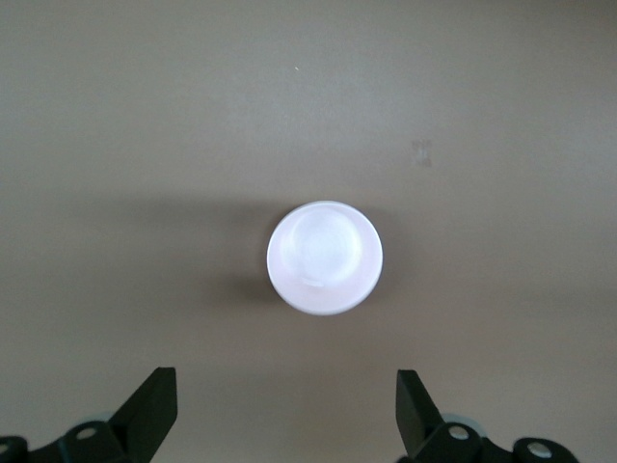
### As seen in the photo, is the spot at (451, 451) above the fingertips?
No.

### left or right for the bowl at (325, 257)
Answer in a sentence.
The bowl at (325, 257) is positioned to the gripper's right.

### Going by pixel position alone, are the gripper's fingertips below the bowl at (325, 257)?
Yes.

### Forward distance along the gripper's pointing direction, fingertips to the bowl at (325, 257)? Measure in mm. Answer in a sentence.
The approach depth from the fingertips to the bowl at (325, 257) is about 266 millimeters.

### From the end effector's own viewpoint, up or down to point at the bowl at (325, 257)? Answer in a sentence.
In the wrist camera frame, the gripper points at the bowl at (325, 257) by going up.

